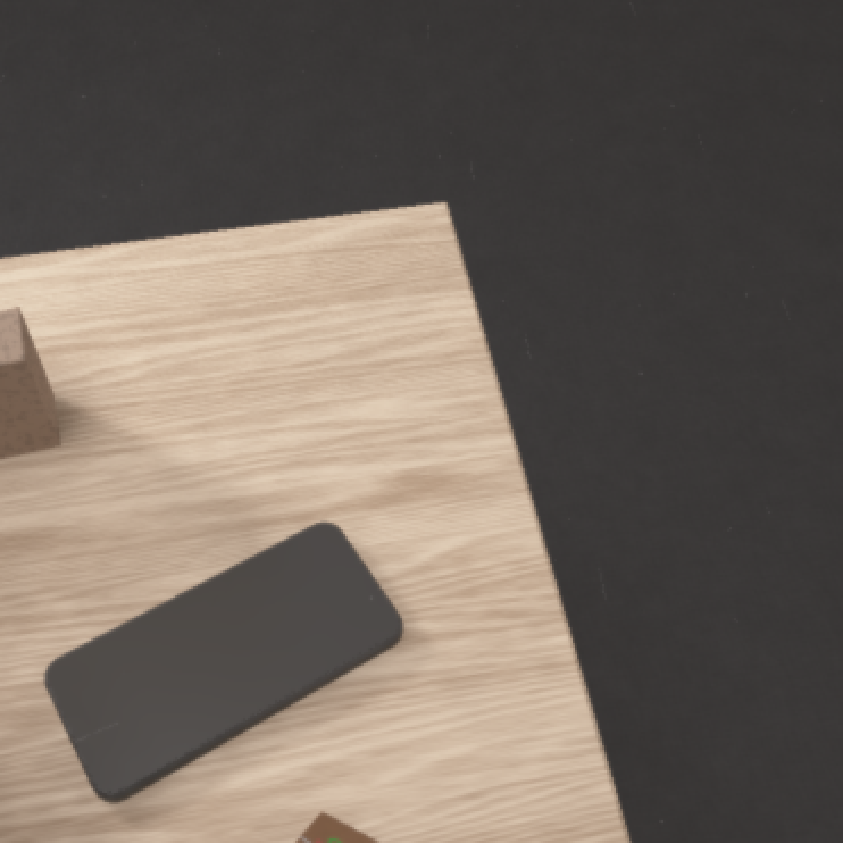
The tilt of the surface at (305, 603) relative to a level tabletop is 0°.
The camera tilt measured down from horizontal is 53°.
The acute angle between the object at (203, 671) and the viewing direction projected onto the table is 57°.
